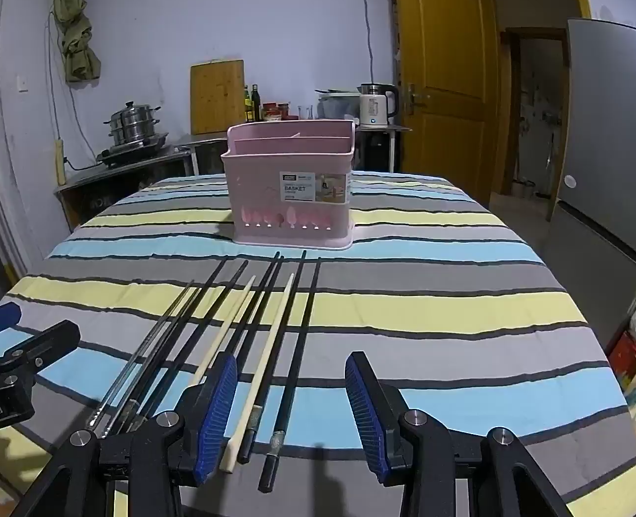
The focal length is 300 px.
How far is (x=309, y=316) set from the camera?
24.8 centimetres

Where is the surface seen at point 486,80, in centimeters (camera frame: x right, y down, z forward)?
(113.3, -119.2, 152.6)

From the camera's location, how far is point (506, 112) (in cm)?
247.1

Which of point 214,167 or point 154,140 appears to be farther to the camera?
point 214,167

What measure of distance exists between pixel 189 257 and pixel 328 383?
0.759 ft

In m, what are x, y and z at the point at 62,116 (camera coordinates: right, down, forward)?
(-1.347, -0.827, 1.074)

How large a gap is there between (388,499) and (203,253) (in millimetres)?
313

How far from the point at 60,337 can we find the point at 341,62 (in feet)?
6.540

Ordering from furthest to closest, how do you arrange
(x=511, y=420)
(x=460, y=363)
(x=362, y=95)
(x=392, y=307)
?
(x=362, y=95) > (x=392, y=307) > (x=460, y=363) > (x=511, y=420)

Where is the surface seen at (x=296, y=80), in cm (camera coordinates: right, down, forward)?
(-10.2, -108.4, 161.2)

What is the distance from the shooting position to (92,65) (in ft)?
3.720

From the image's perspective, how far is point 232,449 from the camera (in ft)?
0.475

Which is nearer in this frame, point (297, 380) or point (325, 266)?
point (297, 380)

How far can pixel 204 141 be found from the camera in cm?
124.2

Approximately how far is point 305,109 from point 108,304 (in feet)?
5.574

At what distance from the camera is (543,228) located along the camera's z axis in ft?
7.352

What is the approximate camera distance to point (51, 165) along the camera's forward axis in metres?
0.998

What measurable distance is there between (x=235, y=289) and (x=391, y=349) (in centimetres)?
15.4

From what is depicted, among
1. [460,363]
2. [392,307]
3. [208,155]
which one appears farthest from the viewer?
[208,155]

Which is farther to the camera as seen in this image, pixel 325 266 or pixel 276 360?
pixel 325 266

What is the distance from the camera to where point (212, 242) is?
0.363 m

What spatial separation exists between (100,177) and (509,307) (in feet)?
5.046

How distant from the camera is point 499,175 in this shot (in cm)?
283.3
